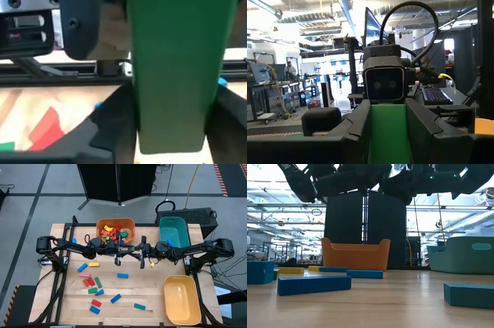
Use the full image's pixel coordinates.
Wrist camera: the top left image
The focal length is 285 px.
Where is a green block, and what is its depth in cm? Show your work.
Position in the image: (177, 52)
Endpoints: (131, 55), (224, 51)
Span in the image = sqrt((224 - 131)**2 + (55 - 51)**2) = 93 px
Real span ~ 2.4 cm
Depth = focal length * real span / span in the image = 285 * 2.4 / 93 = 7.4 cm
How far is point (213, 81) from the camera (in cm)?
8.2
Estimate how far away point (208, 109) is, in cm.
8.9
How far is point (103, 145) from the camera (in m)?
0.061
